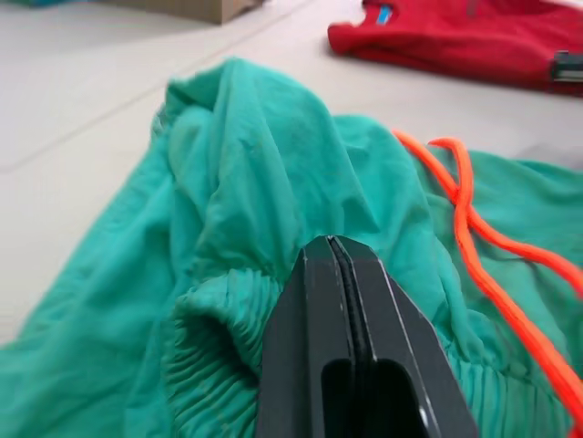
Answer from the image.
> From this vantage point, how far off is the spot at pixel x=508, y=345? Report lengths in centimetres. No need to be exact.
Maybe 9 centimetres.
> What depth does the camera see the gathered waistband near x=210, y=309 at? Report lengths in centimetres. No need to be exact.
Depth: 7 centimetres.
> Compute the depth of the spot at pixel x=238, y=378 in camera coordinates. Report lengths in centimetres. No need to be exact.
Roughly 8 centimetres.
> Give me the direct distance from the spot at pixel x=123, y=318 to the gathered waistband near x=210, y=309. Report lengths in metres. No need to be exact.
About 0.03 metres apart.
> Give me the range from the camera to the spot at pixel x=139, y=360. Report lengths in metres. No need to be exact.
Somewhere near 0.08 metres.
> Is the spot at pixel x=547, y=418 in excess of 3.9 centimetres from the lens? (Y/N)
Y
